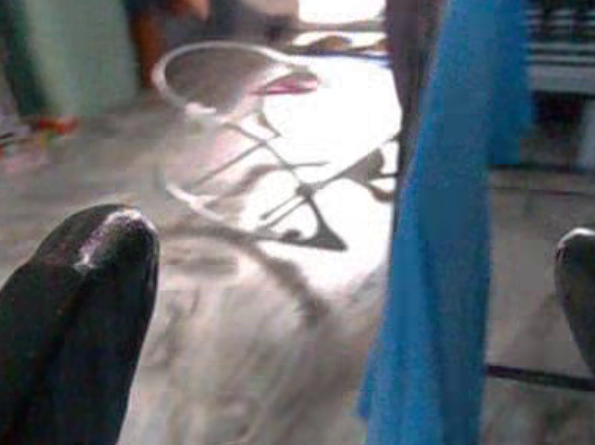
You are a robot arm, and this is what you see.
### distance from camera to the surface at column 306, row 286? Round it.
About 137 cm.

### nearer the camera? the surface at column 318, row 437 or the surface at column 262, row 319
The surface at column 318, row 437, it seems.

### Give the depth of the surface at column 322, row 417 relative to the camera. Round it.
The camera is 107 cm from the surface at column 322, row 417.

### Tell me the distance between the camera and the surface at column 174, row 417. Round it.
The camera is 110 cm from the surface at column 174, row 417.

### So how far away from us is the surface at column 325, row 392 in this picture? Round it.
112 cm or so.

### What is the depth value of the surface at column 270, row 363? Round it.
Its depth is about 119 cm.

